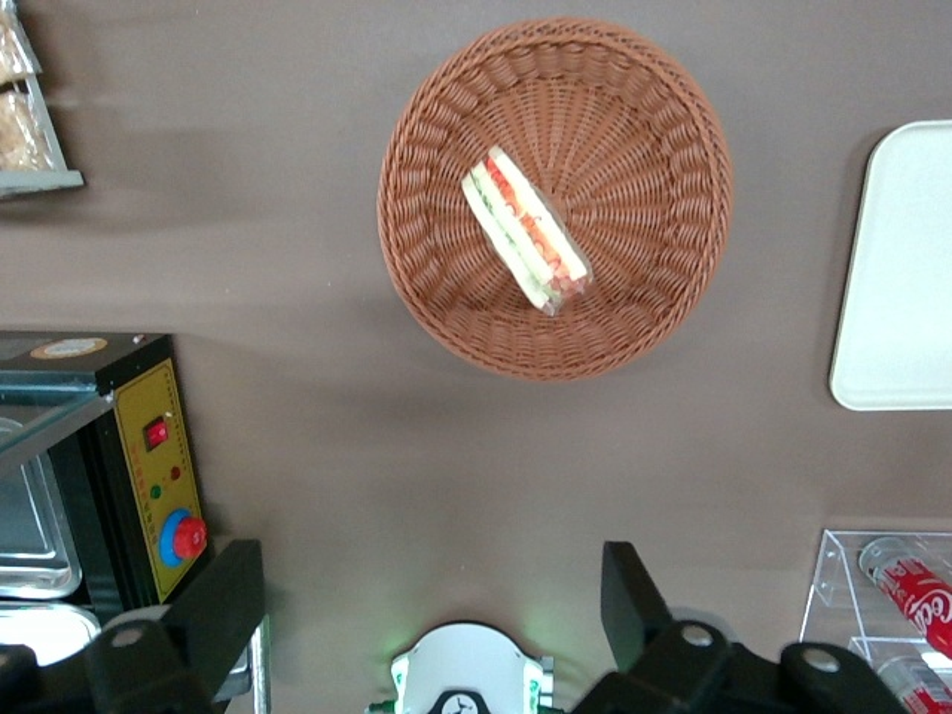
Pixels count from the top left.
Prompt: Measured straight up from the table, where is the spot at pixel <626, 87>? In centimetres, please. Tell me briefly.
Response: Its height is 2.2 cm.

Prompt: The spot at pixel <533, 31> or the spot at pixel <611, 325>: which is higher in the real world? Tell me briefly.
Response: It's the spot at pixel <533, 31>.

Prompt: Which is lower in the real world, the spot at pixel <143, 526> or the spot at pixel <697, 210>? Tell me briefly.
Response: It's the spot at pixel <697, 210>.

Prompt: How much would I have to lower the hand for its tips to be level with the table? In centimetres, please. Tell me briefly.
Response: The drop is 41.4 cm.

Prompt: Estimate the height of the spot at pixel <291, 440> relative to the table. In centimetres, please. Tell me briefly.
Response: It's 0.0 cm up.

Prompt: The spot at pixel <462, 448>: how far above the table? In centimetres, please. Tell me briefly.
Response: It's 0.0 cm up.

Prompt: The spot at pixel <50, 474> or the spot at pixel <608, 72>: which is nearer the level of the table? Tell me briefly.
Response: The spot at pixel <608, 72> is lower.

